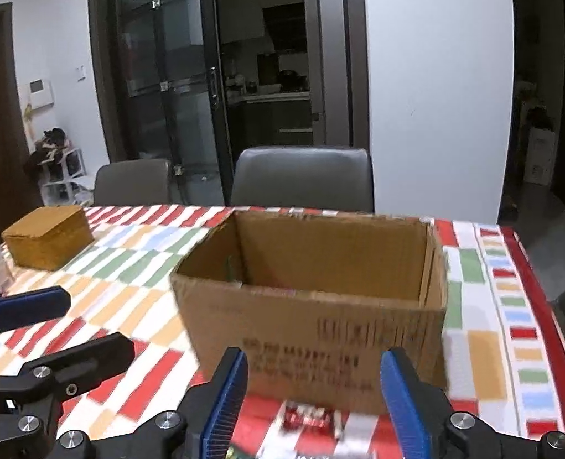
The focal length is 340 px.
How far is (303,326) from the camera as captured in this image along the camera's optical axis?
0.825 ft

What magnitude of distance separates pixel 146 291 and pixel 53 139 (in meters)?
2.008

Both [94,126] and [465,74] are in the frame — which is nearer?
[465,74]

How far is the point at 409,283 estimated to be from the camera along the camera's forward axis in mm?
364

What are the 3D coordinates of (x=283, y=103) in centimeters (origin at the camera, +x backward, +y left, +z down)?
(-337.2, 0.7, -131.2)

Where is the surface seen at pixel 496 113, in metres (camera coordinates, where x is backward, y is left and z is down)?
(-1.106, -0.827, -0.485)

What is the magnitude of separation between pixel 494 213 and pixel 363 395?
4.409ft

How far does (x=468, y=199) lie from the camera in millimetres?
1309

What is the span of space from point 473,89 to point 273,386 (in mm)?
1302

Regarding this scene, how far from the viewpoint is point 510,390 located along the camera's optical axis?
0.910 feet

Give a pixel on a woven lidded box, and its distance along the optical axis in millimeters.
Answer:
(47, 236), 615 millimeters

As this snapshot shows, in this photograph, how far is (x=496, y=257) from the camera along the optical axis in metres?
0.508

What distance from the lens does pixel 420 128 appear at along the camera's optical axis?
4.128 feet

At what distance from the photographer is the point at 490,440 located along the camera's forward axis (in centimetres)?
5.8

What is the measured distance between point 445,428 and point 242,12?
3.919 meters

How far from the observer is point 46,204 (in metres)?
2.023

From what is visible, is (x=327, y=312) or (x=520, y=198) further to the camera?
(x=520, y=198)

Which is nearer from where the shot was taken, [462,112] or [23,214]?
[462,112]

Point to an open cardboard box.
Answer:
(310, 325)
